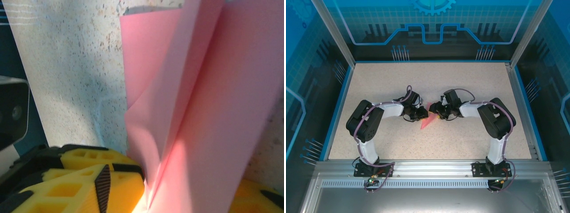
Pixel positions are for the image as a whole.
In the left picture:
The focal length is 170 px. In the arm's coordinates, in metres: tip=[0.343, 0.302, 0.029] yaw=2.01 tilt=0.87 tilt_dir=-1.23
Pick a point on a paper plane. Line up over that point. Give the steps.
Paper plane: pixel (222, 88)
Where the gripper would land: (160, 163)
Offset right in the image ≈ 0.028 m
Offset up in the image ≈ 0.050 m
Image right, in the arm's axes = (cos(yaw), sin(yaw)) = (cos(2.01), sin(2.01)) = (-0.425, 0.905)
Image up, in the arm's axes = (-sin(yaw), cos(yaw)) = (-0.905, -0.425)
Move = offset right · image right + offset up · image up = 0.028 · (-0.425, 0.905) + 0.050 · (-0.905, -0.425) = (-0.057, 0.004) m
Goal = tip + move = (0.343, 0.302) + (-0.057, 0.004) = (0.286, 0.306) m
Distance to move = √((-0.057)² + 0.004²) = 0.057 m
Lined up already (within 0.02 m)? 0.057 ≥ 0.02, so no
